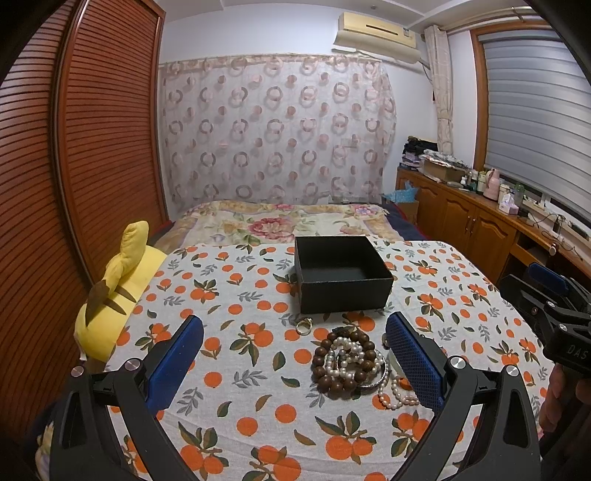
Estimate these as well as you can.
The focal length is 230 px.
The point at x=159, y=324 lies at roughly 10.7 inches from the camera.
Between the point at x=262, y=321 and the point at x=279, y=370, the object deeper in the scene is the point at x=262, y=321.
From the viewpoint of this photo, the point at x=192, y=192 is 81.2 inches away.
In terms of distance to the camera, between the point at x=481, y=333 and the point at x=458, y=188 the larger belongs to the point at x=458, y=188.
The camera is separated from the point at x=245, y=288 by 14.0 inches.
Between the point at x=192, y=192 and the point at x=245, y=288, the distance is 81.1 inches.
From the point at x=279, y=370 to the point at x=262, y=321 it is 3.2 inches.
